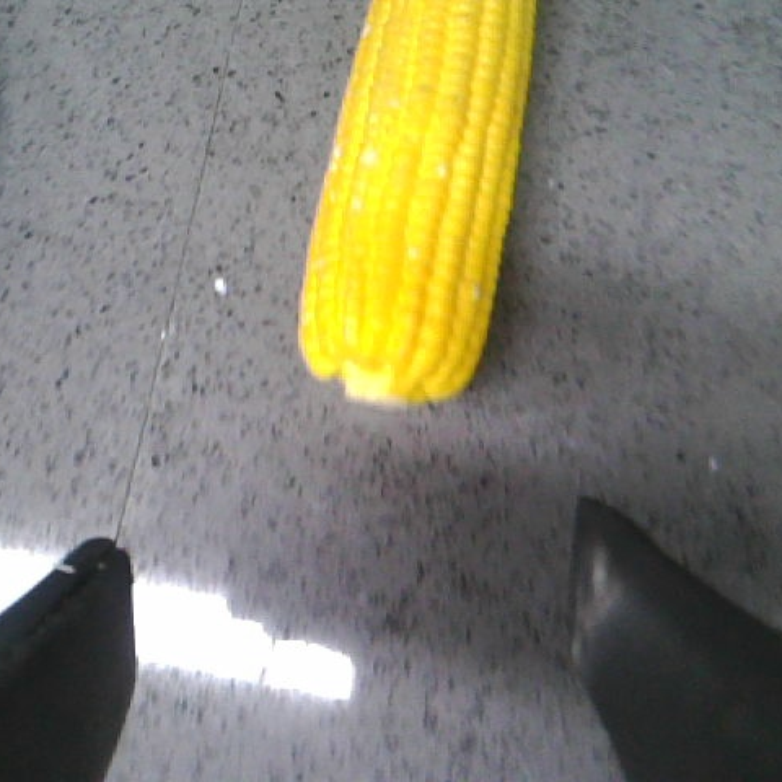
Q: How far off are the gripper fingertips from the corn? Measure in cm. Round it. Spell it out.
A: eleven centimetres
